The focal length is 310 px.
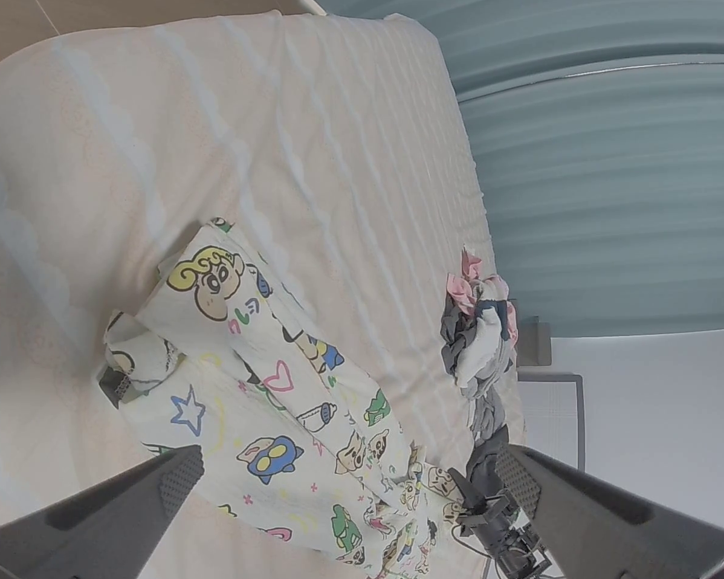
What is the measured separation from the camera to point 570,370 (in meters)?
1.790

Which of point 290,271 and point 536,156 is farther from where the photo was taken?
point 536,156

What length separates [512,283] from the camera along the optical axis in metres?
1.798

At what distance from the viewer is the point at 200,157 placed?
0.188 metres

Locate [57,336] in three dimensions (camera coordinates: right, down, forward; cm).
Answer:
(-13.9, 2.1, 10.5)

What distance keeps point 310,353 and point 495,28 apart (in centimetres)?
132.3

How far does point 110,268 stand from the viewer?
13.4 centimetres

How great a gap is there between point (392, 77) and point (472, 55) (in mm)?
788

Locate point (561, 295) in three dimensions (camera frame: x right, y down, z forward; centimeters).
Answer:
(122.3, 3.3, 174.2)

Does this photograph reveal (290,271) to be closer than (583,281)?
Yes

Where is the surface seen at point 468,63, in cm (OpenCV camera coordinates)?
(41.5, -86.9, 102.6)

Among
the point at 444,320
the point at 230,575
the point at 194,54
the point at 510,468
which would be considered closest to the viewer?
the point at 510,468

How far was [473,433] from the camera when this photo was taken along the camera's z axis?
82.1 cm

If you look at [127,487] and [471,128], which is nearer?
[127,487]

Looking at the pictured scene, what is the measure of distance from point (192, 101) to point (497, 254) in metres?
1.727

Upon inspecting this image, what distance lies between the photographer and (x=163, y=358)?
13.0cm

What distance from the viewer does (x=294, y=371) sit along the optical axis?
0.679 ft

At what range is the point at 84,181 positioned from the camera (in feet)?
0.402

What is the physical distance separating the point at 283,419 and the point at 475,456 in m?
0.793

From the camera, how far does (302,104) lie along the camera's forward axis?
288 mm

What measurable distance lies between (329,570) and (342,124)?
493mm

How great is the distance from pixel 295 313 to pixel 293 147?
0.519ft

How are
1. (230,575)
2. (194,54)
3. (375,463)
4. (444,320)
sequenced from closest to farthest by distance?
(230,575) < (194,54) < (375,463) < (444,320)
